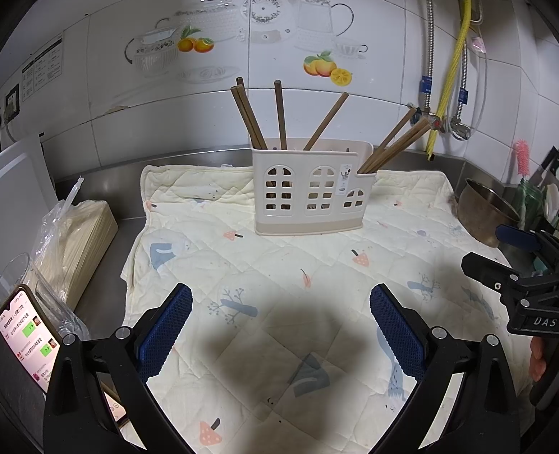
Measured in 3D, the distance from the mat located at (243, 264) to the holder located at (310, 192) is 5.5 inches.
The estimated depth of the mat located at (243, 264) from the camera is 12.0 inches.
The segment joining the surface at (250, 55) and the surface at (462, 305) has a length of 20.8 inches.
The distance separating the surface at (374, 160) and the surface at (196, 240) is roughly 11.8 inches.
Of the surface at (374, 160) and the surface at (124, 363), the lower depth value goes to the surface at (124, 363).
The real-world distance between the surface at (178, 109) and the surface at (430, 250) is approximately 20.4 inches.
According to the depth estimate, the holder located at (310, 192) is 12.5 inches from the camera.
